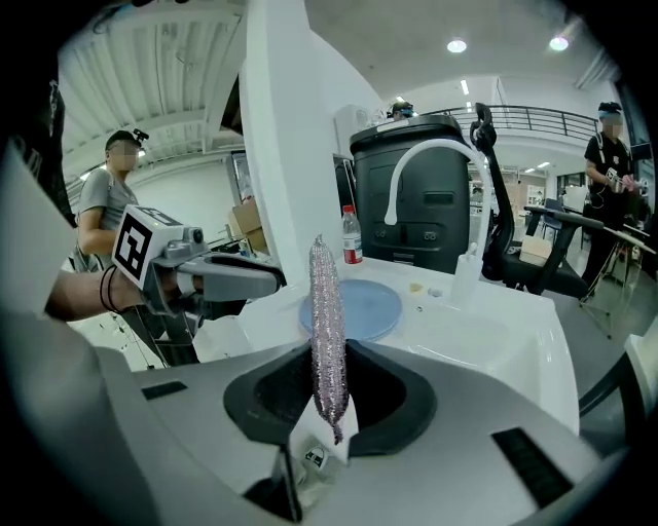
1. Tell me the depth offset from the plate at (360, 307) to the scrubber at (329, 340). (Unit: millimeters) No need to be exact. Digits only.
-313
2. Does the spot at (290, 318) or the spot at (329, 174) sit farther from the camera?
spot at (329, 174)
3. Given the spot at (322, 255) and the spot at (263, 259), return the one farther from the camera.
spot at (263, 259)
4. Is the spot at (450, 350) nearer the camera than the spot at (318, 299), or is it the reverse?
spot at (318, 299)
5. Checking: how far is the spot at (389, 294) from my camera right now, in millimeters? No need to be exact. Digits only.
395
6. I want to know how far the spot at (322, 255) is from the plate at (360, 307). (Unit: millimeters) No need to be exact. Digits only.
316
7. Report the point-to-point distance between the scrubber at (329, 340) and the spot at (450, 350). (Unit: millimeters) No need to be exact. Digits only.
301
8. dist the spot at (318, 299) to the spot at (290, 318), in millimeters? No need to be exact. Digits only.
313
